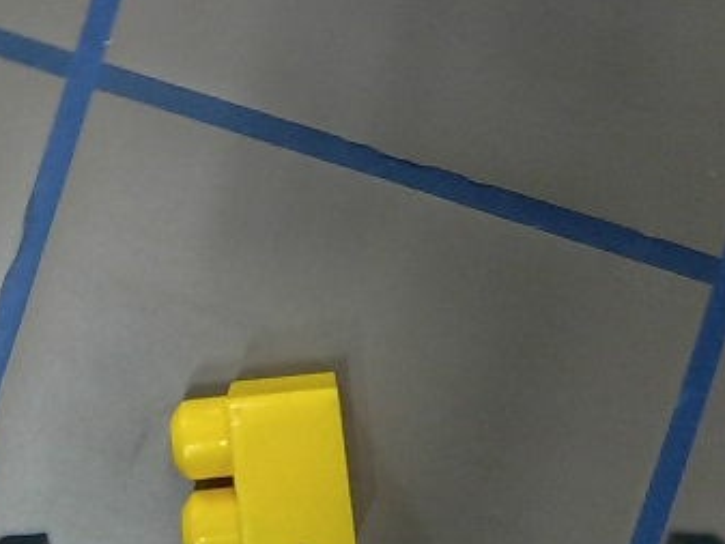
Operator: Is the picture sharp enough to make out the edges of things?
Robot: Yes, it's a little soft and grainy, but the main edges are clear.
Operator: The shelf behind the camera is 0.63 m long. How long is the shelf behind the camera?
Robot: 0.63 m
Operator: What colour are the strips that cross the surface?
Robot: Blue
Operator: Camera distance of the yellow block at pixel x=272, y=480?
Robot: ~33.2 cm
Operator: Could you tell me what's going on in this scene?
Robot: A yellow toy building block with rounded studs lies on its side on a plain grey surface, partly cut off by the bottom of the photo. Blue strips that look like tape cross the surface and form a large grid. Small dark shapes show at the two bottom corners, probably the tips of the gripper.
